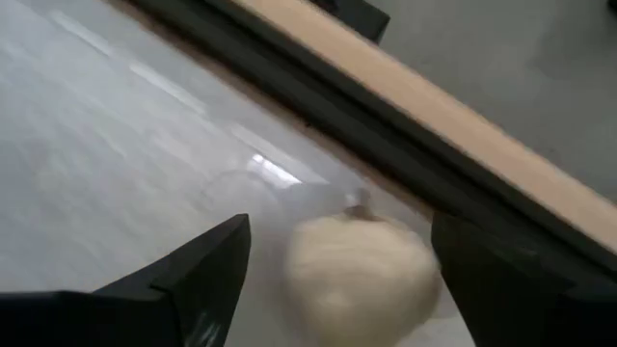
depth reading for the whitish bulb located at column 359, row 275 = 9.8 centimetres.
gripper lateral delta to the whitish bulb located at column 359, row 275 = 0.4 centimetres right.
